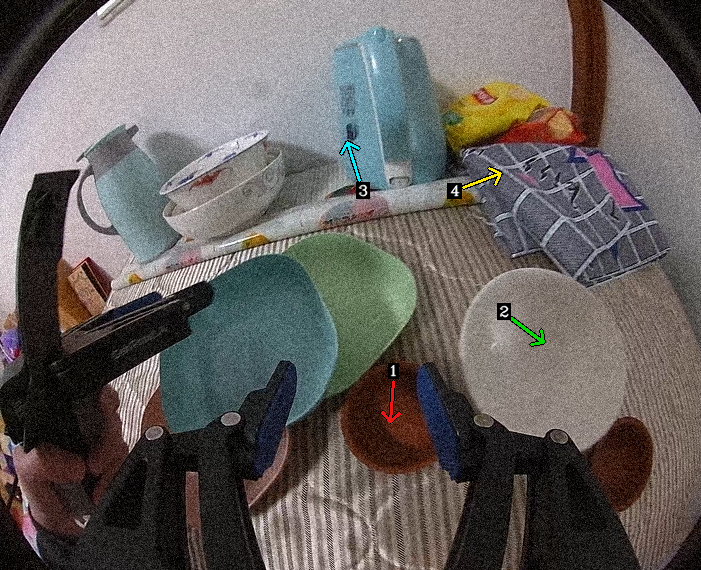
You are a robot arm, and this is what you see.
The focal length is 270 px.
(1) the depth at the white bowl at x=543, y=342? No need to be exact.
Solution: 17 centimetres
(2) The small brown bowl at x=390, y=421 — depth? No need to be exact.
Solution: 17 centimetres
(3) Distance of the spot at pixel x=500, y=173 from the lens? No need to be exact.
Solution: 22 centimetres
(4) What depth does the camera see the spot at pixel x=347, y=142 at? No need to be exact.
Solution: 30 centimetres
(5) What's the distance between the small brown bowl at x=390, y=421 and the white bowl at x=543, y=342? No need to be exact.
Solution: 13 centimetres
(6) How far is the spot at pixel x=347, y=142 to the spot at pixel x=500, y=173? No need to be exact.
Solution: 19 centimetres
